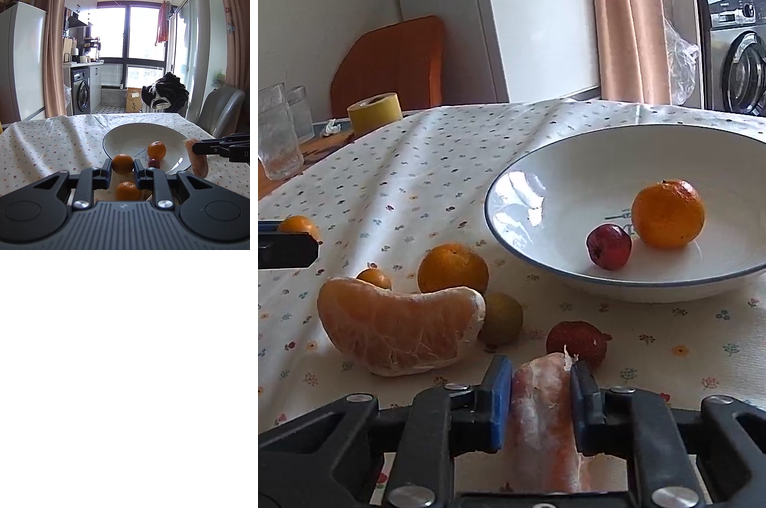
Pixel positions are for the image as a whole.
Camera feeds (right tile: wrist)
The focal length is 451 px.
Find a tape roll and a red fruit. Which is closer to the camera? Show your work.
Tape roll: pixel (373, 113), depth ~ 59.3 cm
Red fruit: pixel (576, 337), depth ~ 19.3 cm
Compare the depths: 19.3 < 59.3
Closer: red fruit
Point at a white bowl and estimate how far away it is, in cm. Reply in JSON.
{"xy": [760, 163], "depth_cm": 28.6}
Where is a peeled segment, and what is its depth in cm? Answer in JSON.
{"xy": [543, 417], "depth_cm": 11.7}
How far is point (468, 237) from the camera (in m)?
0.307
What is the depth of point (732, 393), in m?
0.175
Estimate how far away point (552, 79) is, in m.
1.142
